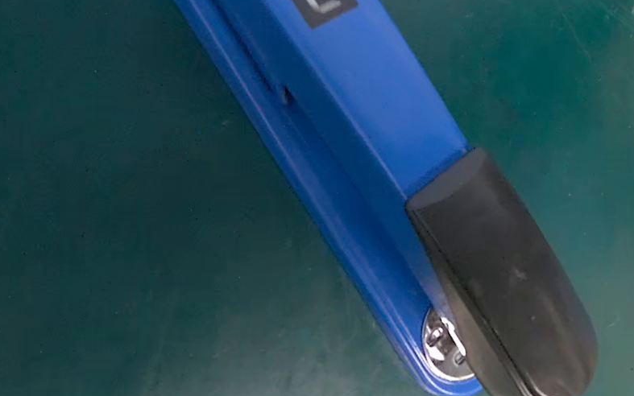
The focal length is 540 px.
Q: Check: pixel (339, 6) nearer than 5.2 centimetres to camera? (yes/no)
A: no
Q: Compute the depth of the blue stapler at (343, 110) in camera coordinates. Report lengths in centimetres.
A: around 12.3 centimetres
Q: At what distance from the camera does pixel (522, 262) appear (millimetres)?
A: around 118 millimetres
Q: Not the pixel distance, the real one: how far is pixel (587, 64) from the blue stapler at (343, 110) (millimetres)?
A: around 127 millimetres
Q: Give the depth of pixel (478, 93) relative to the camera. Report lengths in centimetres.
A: around 18.2 centimetres
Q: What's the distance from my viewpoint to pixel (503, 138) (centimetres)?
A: around 18.4 centimetres
